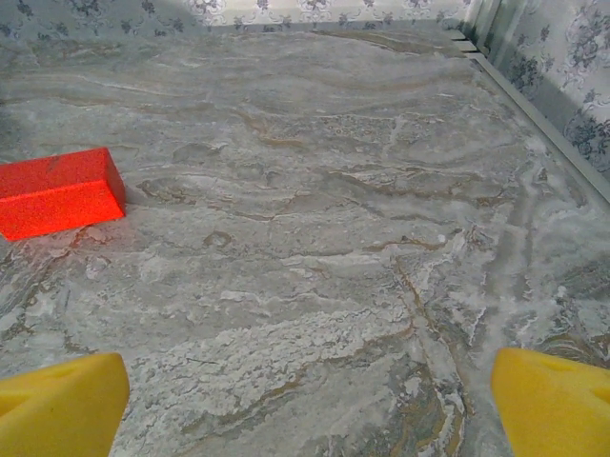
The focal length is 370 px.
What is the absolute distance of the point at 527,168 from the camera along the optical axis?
250 mm

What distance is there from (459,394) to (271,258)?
0.352 ft

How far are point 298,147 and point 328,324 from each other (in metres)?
0.13

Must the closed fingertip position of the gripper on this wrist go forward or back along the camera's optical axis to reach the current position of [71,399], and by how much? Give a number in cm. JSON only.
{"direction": "back", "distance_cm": 1.9}

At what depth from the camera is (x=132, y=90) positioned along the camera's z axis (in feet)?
0.98

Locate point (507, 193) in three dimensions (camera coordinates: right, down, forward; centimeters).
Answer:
(12.7, -2.2, 23.4)

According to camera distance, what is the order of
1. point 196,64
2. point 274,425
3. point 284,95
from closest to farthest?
point 274,425
point 284,95
point 196,64

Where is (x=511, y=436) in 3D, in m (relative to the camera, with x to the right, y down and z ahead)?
(0.049, 0.050, 0.088)

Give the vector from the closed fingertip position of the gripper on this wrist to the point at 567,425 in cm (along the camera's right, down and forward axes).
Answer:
(4.8, 0.1, -2.4)

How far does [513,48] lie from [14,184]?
47.9 centimetres

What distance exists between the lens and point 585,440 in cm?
6.5

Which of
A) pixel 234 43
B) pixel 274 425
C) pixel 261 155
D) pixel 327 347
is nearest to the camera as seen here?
pixel 274 425

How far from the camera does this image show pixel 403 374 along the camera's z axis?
160 mm

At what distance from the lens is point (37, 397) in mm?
69

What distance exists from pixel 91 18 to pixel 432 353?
43.7cm

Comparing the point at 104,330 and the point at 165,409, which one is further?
the point at 104,330

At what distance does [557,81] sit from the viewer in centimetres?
36.1

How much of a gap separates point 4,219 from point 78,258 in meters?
0.04

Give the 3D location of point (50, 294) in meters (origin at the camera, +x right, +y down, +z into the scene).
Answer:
(-0.124, 0.032, 0.179)

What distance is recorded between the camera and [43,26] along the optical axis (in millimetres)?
371

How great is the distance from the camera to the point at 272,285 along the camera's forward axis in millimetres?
186

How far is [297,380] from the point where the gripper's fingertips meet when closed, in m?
0.07

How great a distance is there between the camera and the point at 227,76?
316mm

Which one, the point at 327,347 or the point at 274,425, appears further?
the point at 327,347

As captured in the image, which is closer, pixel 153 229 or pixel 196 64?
pixel 153 229

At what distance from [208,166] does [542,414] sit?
0.706 feet

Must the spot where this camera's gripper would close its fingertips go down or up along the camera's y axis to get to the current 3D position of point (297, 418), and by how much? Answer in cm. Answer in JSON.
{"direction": "down", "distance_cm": 4.0}
